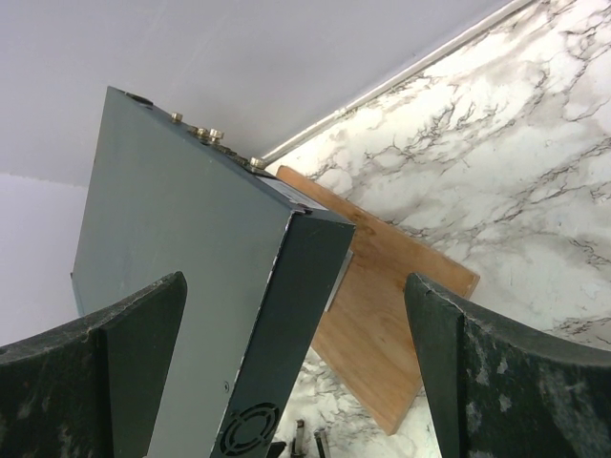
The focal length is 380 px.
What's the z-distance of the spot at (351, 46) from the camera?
51.6cm
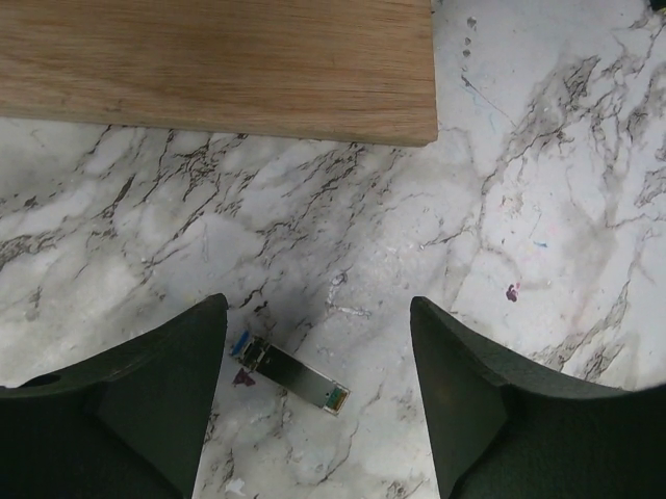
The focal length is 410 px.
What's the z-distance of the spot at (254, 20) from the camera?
17.3cm
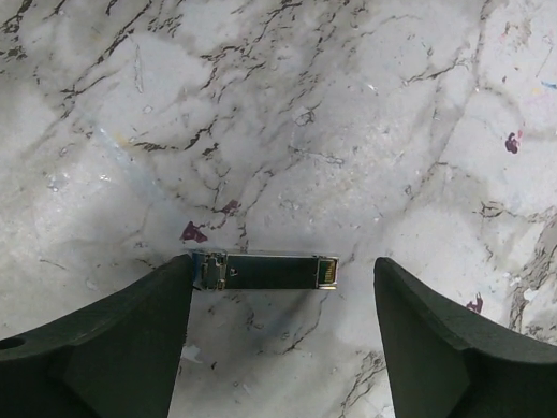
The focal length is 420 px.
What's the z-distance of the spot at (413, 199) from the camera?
18.2cm
